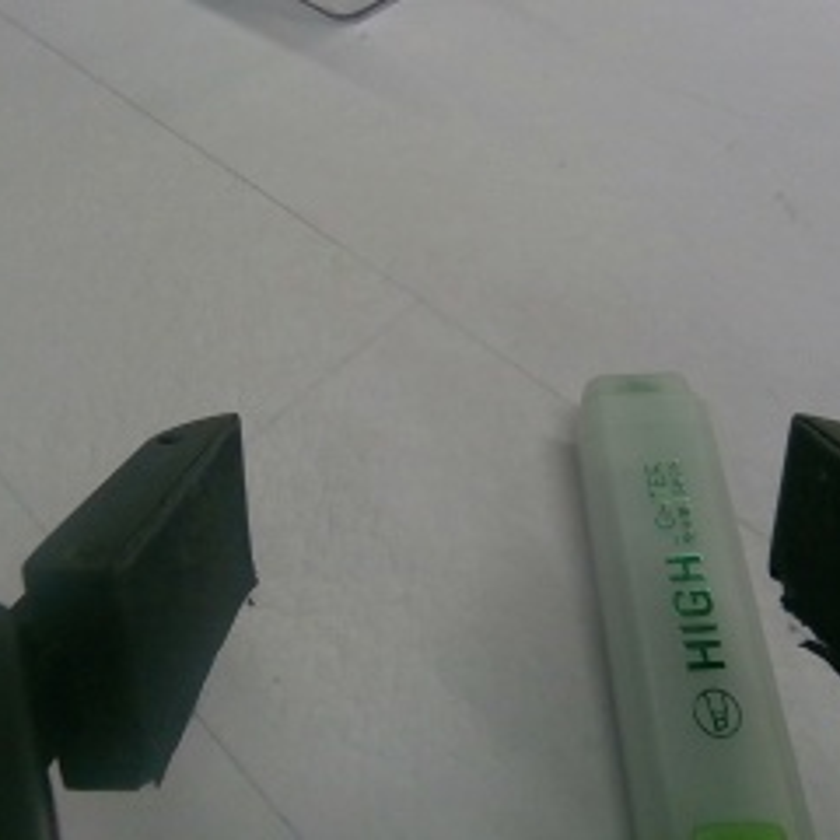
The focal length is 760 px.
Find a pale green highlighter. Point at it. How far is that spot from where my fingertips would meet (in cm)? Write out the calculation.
Where the fingertips would meet: pixel (503, 463), depth ≈ 11.2 cm
Pale green highlighter: pixel (705, 736), depth ≈ 11.3 cm
Ahead = object depth - fingertip depth = 11.3 - 11.2 = 0.1 cm
Right of the fingertips ≈ 3.0 cm
Down from the fingertips ≈ 4.1 cm
Distance = √(ahead² + right² + down²) = √(0.1² + 3.0² + 4.1²) = 5.1 cm
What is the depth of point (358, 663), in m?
0.13
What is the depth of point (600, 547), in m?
0.14
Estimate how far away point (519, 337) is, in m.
0.17
